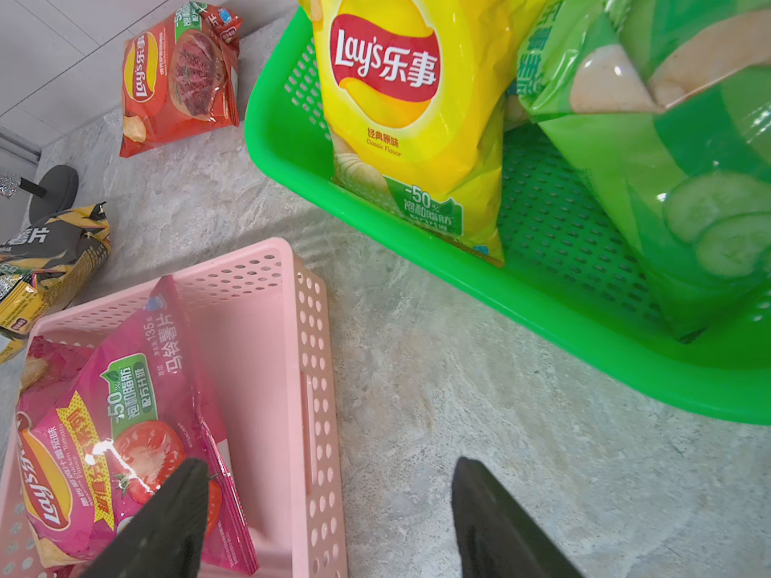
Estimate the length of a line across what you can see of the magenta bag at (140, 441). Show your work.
Real size ≈ 17.1 cm
Edge pixels: (21, 471), (222, 422)
Size in pixels = sqrt((222 - 21)^2 + (471 - 422)^2) = 207 px
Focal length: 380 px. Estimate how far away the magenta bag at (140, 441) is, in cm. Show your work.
Depth = focal length * real size / size in pixels = 380 * 17.1 / 207 = 31.4 cm
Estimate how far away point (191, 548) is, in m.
0.080
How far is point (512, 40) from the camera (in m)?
0.183
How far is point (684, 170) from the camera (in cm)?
17.1
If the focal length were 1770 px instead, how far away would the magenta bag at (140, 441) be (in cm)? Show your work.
Depth = focal length * real size / size in pixels = 1770 * 17.1 / 207 = 146.2 cm
